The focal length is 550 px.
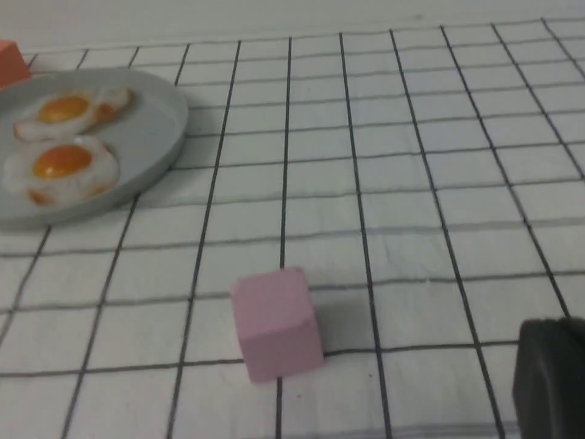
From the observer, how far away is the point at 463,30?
51.7 centimetres

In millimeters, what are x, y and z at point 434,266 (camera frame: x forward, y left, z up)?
(300, -78, -26)

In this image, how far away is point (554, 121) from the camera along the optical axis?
0.39m

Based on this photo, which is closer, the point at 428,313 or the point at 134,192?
the point at 428,313

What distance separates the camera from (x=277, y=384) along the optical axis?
0.26 meters

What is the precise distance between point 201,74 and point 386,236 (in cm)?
26.1

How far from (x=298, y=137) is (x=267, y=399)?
0.21m

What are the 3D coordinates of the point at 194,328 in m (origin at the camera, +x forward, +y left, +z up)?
(0.287, 0.050, -0.056)

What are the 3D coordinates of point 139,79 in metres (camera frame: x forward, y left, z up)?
(0.467, 0.124, 0.114)

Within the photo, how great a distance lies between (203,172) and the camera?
389 mm

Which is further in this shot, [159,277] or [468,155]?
[468,155]

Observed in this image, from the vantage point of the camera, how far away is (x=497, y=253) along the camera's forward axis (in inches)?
11.89

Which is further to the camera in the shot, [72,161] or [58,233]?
[72,161]

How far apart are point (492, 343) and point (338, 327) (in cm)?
7.5

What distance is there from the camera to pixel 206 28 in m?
0.56

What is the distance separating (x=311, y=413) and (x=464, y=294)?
10.2 centimetres

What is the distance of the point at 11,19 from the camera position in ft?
1.82

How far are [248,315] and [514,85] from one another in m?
0.31

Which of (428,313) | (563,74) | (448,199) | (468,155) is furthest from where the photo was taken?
(563,74)

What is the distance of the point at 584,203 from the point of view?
325 millimetres

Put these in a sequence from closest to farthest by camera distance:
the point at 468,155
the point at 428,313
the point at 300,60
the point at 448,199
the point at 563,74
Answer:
the point at 428,313
the point at 448,199
the point at 468,155
the point at 563,74
the point at 300,60

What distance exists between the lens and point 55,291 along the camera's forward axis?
0.32 m

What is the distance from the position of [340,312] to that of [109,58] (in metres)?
0.38
